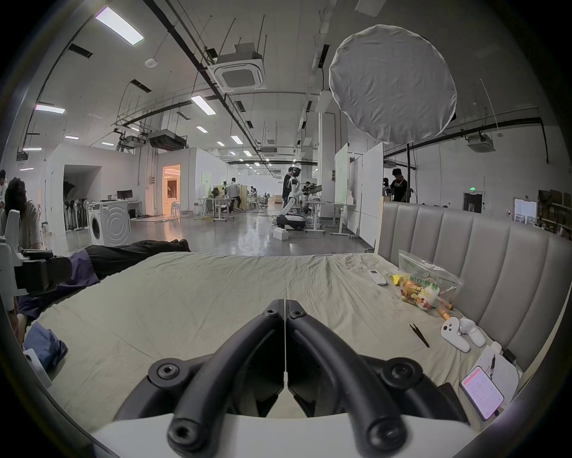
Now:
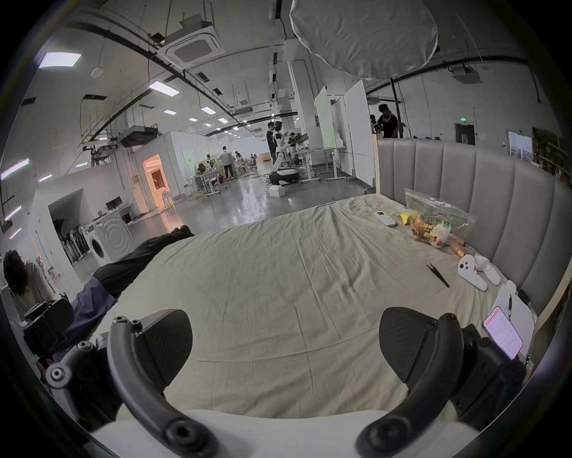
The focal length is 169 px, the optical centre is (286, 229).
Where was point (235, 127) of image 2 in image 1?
[257, 163]
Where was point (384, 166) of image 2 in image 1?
[386, 228]
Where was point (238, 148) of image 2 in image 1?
[254, 183]
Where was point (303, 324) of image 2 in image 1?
hidden
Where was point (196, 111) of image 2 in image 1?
[225, 136]
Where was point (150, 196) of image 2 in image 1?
[159, 201]
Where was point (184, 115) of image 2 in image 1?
[213, 136]
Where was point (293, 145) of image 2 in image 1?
[306, 193]
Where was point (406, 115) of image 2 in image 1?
[416, 182]
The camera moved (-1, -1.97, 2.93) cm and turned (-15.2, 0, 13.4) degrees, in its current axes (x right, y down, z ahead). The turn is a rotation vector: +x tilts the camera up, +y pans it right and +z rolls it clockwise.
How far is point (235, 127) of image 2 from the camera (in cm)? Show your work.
In image 1: (257, 163)
Lens distortion: too large to triangulate
Depth by eye ≈ 611.8 cm
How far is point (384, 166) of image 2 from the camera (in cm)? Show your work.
In image 1: (386, 228)
Lens distortion: too large to triangulate
Depth by eye ≈ 83.4 cm
